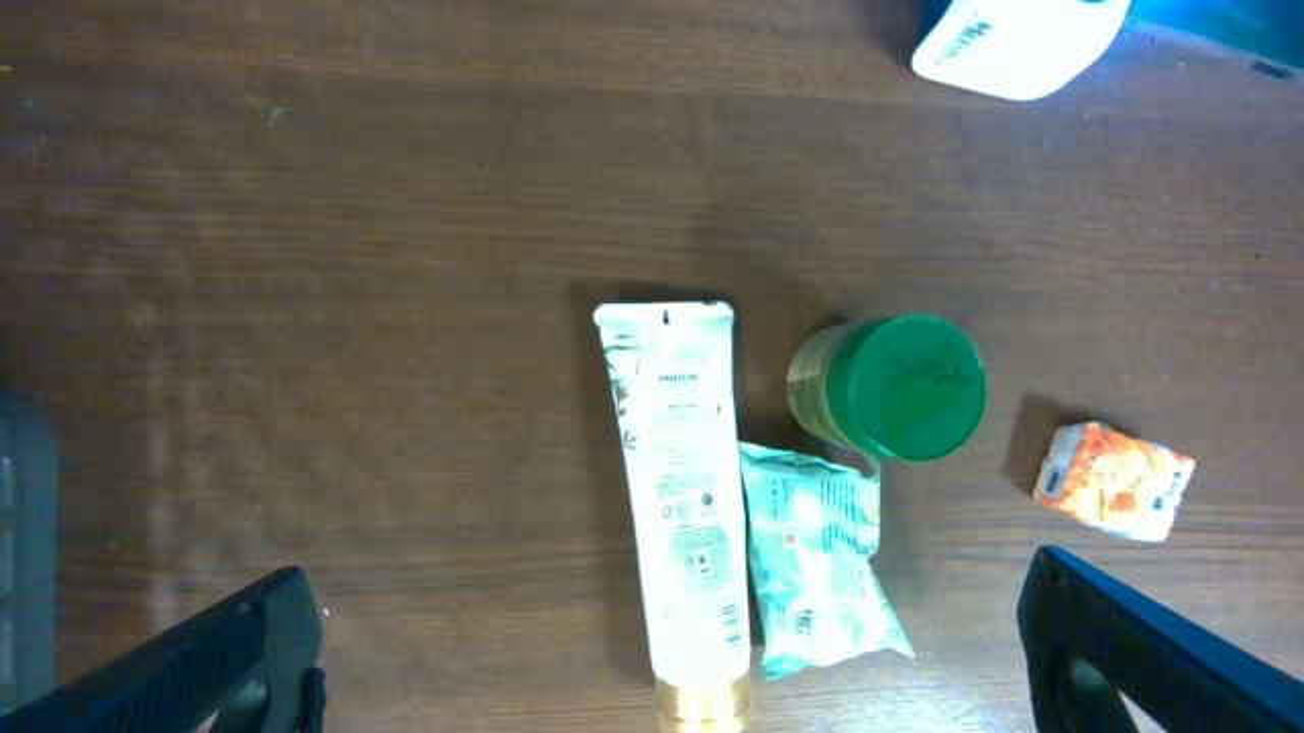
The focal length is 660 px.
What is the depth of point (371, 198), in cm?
34.3
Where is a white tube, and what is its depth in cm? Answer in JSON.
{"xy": [667, 339], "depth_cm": 34.0}
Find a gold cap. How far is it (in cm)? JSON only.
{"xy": [718, 701], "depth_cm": 31.4}
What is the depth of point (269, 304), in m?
0.335
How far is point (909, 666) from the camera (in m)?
0.377
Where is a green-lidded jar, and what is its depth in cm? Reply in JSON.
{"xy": [885, 375], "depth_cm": 28.9}
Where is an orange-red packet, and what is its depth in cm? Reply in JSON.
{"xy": [1111, 479], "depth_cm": 36.5}
